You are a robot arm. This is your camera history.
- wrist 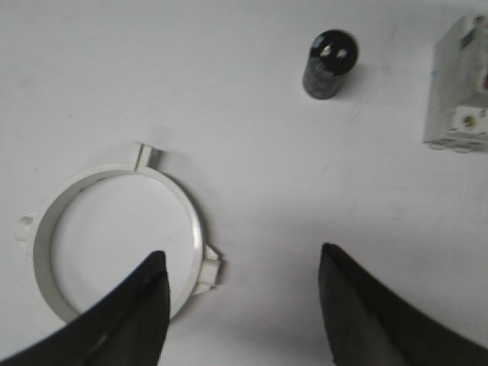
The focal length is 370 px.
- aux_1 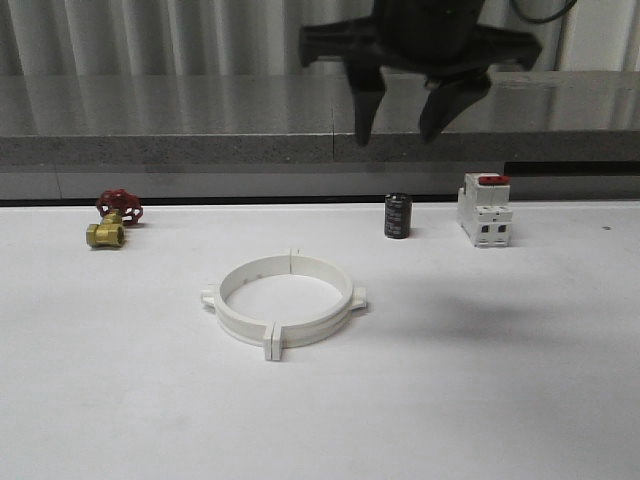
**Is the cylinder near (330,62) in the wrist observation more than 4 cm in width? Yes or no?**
no

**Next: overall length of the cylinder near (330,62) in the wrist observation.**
about 5.2 cm

